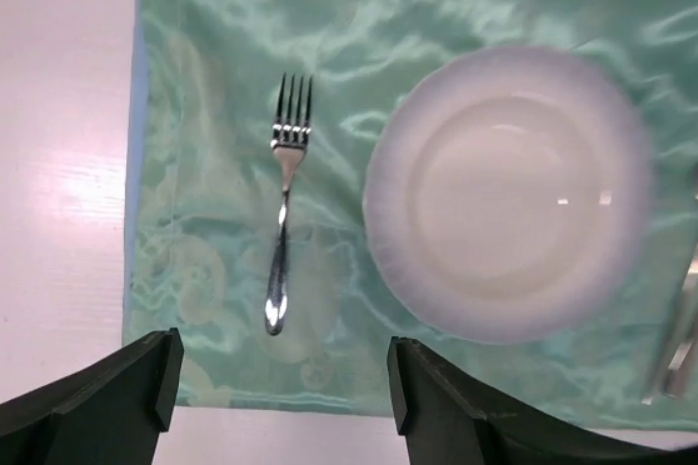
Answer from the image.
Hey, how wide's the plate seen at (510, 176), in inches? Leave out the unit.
8.2
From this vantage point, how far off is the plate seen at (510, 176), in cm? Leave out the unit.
37.2
